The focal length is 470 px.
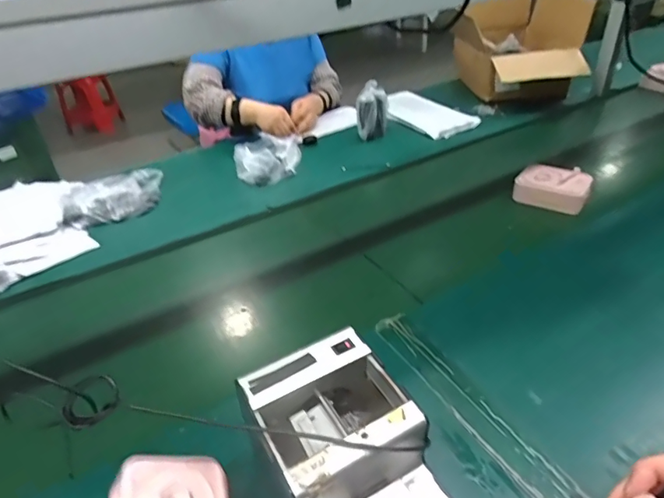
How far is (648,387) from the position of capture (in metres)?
0.87

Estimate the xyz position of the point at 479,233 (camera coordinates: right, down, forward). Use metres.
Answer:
(0.317, -0.033, 1.004)

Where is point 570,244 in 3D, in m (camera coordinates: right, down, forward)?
(0.447, -0.008, 0.874)

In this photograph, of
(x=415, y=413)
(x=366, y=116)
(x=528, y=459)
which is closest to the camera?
(x=415, y=413)

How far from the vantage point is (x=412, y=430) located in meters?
0.38

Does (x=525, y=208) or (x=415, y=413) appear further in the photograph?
(x=525, y=208)

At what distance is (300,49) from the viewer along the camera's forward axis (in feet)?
4.46

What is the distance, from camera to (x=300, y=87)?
4.724 feet

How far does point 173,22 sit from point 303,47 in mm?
1082

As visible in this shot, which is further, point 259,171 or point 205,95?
point 205,95

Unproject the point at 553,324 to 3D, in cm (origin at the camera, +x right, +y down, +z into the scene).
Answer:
(46.0, 15.7, 97.0)

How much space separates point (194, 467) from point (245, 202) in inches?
25.87

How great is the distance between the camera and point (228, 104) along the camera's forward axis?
4.056 feet

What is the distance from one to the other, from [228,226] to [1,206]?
50.6cm

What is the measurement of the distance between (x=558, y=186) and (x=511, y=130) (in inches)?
13.07

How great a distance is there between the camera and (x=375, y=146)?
1.23 meters

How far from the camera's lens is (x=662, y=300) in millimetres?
770

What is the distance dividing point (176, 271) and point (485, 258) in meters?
0.65

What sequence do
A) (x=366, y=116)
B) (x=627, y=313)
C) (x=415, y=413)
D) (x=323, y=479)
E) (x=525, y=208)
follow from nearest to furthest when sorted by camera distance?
1. (x=323, y=479)
2. (x=415, y=413)
3. (x=627, y=313)
4. (x=525, y=208)
5. (x=366, y=116)

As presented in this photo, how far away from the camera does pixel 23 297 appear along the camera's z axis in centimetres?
79.7

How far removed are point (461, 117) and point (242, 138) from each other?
60.7cm

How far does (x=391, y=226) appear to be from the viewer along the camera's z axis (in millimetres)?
1102

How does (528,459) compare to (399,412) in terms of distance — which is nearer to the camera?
(399,412)
